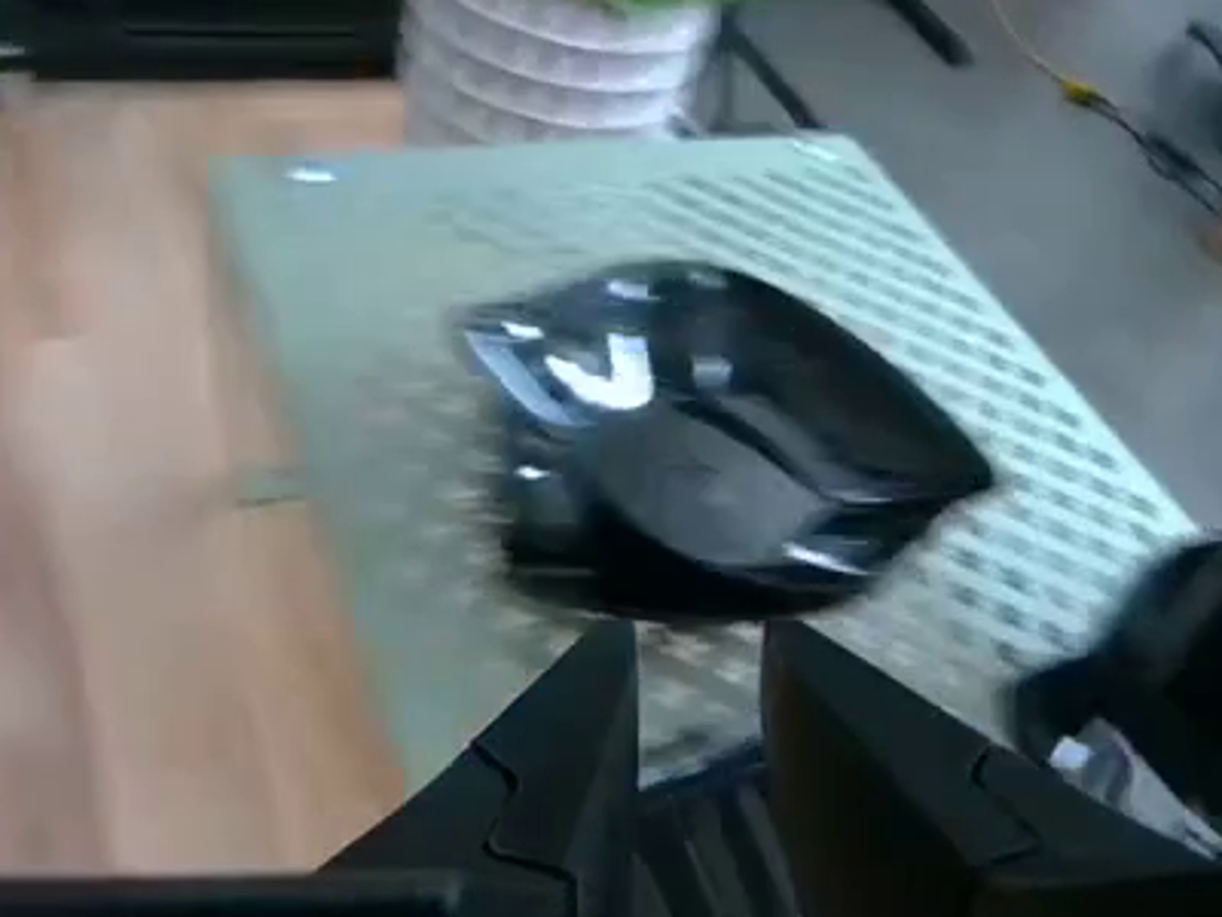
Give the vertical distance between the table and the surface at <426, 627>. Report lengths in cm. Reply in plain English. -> It's 0.0 cm up.
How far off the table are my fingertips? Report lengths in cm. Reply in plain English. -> The drop is 7.5 cm.
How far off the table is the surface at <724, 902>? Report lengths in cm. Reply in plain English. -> Its height is 1.9 cm.
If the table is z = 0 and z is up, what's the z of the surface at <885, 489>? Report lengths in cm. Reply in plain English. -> It's 3.0 cm up.
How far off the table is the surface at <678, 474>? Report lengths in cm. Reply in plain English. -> Its height is 2.5 cm.
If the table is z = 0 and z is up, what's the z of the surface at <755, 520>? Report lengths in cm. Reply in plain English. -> It's 2.7 cm up.
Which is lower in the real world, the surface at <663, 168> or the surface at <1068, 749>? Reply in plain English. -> The surface at <663, 168> is lower.
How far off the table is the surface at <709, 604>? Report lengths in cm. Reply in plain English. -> It's 2.0 cm up.
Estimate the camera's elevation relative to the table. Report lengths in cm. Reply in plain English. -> The camera is at 16.5 cm.
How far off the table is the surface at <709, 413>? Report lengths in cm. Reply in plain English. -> It's 2.5 cm up.
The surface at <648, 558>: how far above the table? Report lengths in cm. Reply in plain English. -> It's 2.4 cm up.
